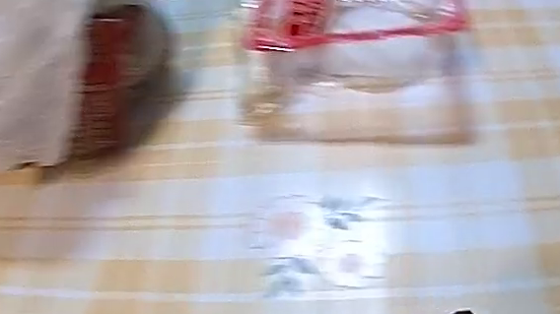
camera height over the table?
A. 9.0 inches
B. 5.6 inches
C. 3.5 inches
A
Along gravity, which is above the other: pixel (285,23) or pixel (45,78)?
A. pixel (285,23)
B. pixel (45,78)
B
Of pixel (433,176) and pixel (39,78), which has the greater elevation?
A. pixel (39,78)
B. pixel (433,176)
A
